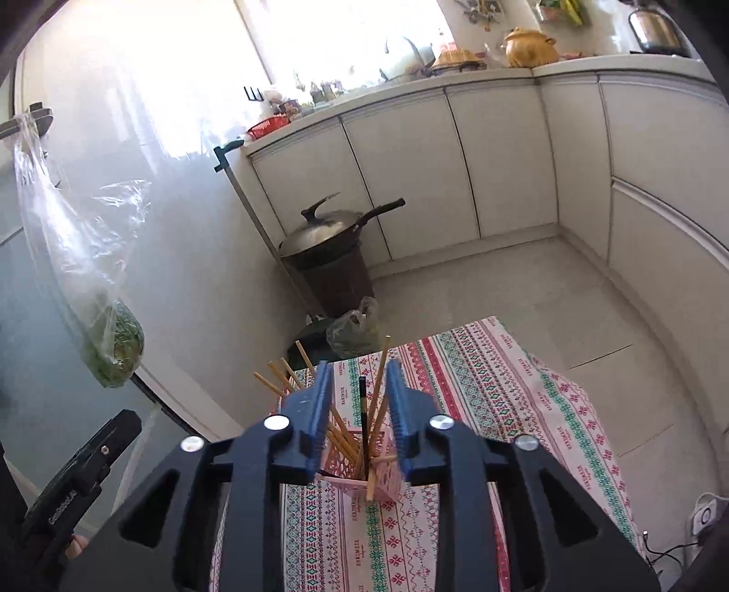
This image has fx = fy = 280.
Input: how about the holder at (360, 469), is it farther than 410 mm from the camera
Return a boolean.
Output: False
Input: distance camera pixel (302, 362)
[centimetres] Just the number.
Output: 97.5
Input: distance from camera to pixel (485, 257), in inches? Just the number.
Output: 45.8
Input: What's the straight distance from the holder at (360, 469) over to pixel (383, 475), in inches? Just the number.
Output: 1.5
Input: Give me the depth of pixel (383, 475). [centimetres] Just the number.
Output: 28.0
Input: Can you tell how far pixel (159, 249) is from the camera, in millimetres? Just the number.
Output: 528
